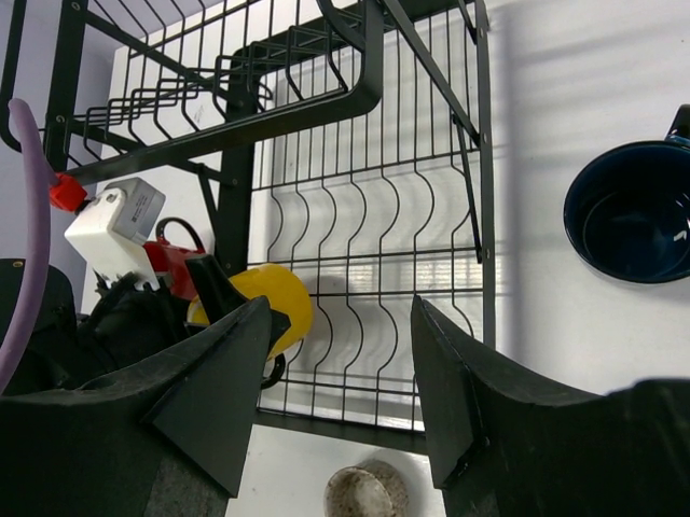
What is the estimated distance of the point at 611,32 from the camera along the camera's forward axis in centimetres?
35.6

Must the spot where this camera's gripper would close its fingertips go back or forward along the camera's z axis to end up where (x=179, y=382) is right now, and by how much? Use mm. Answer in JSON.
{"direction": "back", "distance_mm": 72}

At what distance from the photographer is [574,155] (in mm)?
358

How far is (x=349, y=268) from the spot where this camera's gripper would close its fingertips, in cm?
30.5

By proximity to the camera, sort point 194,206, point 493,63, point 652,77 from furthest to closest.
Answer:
point 194,206 → point 493,63 → point 652,77

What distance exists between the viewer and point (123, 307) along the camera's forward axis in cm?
28.4

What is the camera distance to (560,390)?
2.75 inches

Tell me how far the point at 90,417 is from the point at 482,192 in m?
0.350

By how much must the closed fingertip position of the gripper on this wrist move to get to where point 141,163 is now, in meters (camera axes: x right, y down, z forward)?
(-0.118, -0.073, 0.096)

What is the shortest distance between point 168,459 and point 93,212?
0.255m

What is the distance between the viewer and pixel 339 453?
16.90 inches

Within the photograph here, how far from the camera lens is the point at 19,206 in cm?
66.7

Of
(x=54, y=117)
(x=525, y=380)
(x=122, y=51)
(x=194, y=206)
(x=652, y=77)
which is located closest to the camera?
(x=525, y=380)

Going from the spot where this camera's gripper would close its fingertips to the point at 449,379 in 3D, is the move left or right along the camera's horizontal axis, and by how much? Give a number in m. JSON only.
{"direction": "right", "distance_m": 0.025}

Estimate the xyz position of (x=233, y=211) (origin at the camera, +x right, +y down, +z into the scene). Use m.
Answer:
(-0.137, -0.051, 0.482)

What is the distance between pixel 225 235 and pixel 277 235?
6.4cm

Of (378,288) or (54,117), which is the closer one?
(54,117)

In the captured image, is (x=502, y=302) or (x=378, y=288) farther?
(x=378, y=288)

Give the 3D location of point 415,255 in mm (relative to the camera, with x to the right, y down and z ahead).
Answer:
(61, 0, 418)

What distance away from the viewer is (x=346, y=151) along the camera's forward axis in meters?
0.473

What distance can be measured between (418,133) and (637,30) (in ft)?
0.650

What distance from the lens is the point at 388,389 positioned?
1.355 ft

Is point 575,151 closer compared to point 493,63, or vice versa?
point 575,151

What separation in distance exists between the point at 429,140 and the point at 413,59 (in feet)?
0.309

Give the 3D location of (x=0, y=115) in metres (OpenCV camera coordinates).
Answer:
(-0.240, -0.095, 0.285)

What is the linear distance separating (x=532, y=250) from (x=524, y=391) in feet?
1.055

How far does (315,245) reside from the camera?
0.481 meters
